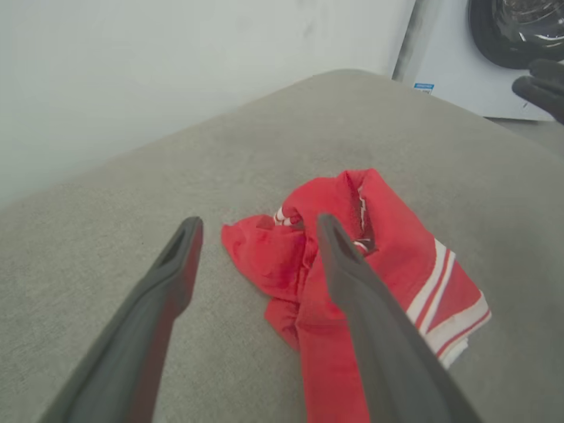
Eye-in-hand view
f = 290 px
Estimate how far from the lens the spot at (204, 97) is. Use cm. 60.2 centimeters
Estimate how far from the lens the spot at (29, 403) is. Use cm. 18.5 centimeters
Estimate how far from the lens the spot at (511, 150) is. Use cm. 40.8 centimeters
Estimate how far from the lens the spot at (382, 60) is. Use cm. 101.4 centimeters
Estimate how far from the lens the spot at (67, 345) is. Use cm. 21.1 centimeters
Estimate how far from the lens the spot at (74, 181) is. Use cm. 34.5 centimeters
